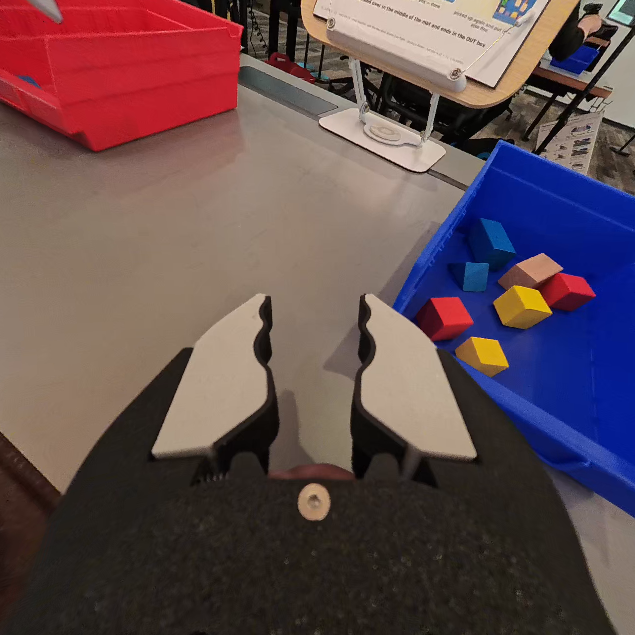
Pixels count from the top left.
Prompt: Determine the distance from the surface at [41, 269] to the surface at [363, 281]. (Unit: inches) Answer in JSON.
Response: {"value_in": 11.1}

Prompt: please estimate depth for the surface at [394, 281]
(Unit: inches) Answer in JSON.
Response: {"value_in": 11.4}

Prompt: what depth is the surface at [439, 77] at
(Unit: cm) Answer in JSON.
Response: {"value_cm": 34.6}

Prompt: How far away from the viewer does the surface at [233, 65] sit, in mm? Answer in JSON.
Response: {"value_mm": 418}

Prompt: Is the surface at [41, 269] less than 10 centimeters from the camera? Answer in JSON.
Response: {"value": false}

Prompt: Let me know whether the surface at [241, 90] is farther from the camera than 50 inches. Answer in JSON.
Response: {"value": false}

